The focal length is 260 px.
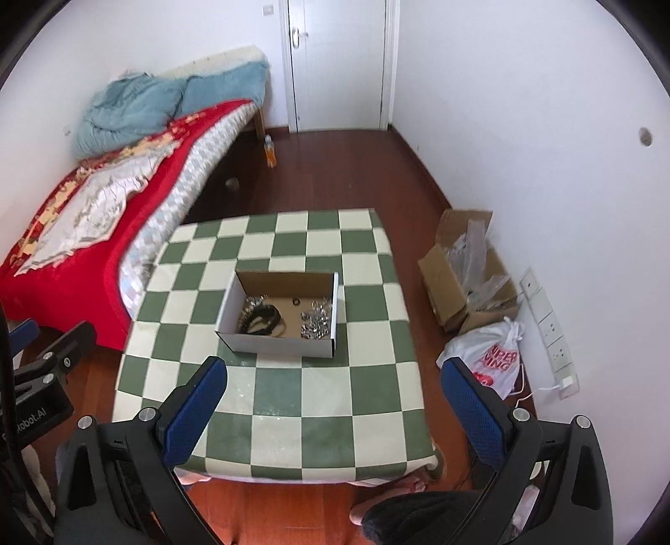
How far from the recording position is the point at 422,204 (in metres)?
1.398

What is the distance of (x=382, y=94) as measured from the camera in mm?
1852

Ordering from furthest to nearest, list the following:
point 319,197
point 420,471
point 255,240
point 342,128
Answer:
point 342,128, point 319,197, point 255,240, point 420,471

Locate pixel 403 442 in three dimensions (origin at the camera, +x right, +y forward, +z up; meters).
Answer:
(0.102, 0.320, -0.232)

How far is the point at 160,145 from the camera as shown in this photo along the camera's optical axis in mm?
1043

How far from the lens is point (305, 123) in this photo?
6.831ft

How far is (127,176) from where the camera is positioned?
2.687ft

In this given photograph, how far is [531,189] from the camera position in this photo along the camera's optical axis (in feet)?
2.074

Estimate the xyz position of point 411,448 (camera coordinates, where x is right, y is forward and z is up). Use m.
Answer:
(0.114, 0.313, -0.241)

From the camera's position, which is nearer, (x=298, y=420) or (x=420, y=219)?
(x=298, y=420)

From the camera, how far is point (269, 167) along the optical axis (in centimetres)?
168.3

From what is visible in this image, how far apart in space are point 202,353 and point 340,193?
1.266 metres

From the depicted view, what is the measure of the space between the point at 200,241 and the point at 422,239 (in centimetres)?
101.3

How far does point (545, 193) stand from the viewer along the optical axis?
0.567 metres

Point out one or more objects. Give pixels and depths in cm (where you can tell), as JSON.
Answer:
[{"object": "checked table", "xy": [293, 403], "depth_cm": 36.2}, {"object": "bag", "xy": [489, 361], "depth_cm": 64.6}, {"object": "open box", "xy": [280, 341], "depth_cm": 36.1}, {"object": "dark bracelet", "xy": [262, 320]}, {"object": "jewelry", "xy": [316, 321], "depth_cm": 44.4}]

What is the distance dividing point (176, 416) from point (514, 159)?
1.060 metres

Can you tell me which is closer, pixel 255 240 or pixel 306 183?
pixel 255 240

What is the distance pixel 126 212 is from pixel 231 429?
734 mm
